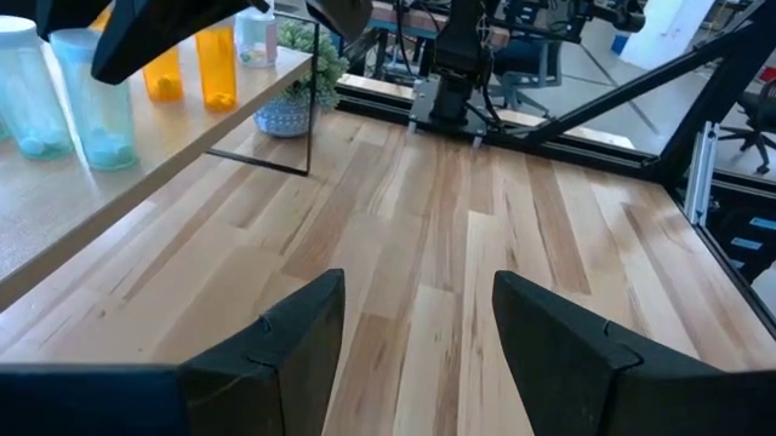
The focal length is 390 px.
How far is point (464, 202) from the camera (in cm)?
50.1
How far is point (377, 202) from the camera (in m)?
0.47
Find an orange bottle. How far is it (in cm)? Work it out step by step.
Pixel: (216, 36)
Opposite edges: (199, 66), (234, 64)
Size in pixels = √((234 - 199)² + (66 - 64)²) = 35 px
True size ≈ 2.2 cm
Distance = focal length × true size / size in pixels = 390 × 2.2 / 35 = 24.5 cm
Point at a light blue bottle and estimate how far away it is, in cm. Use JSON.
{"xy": [101, 102], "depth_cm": 18.6}
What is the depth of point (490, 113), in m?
0.64
